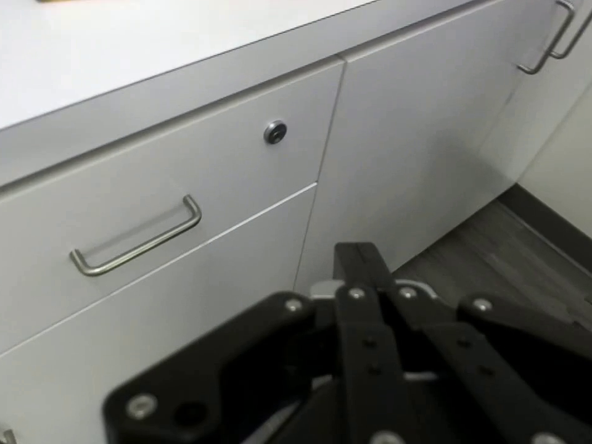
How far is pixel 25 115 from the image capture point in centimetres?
25.3

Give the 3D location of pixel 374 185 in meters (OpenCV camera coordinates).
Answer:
(0.118, -0.055, 0.693)

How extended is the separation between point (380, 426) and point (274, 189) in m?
0.432

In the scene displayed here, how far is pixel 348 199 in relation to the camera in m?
0.666

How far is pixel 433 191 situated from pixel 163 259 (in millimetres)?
641

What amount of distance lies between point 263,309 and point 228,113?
0.274 metres

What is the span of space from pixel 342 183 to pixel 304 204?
0.067 m

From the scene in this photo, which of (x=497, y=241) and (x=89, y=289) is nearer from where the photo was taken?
(x=89, y=289)

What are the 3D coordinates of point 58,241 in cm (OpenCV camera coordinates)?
(-18.0, 1.5, 33.4)

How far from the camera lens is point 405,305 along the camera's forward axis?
0.123 metres

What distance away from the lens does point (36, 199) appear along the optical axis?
297mm

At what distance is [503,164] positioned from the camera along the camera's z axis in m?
1.138

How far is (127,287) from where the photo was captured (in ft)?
1.431

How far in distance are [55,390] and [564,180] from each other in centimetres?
126.8

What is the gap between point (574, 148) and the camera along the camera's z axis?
117.7cm

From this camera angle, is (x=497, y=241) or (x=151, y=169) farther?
(x=497, y=241)

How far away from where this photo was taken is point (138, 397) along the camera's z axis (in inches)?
3.37

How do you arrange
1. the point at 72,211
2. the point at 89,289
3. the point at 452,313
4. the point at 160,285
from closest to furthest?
the point at 452,313 < the point at 72,211 < the point at 89,289 < the point at 160,285

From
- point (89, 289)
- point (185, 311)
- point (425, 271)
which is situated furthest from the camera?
point (425, 271)

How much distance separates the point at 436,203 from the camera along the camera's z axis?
99.6 cm

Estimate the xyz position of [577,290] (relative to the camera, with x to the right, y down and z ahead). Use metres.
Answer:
(0.777, 0.191, 1.297)

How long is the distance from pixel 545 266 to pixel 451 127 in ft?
2.663
